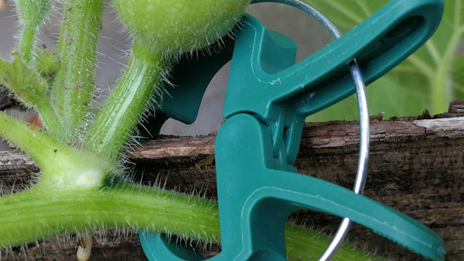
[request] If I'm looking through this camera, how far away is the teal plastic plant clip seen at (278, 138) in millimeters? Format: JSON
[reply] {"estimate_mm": 133}
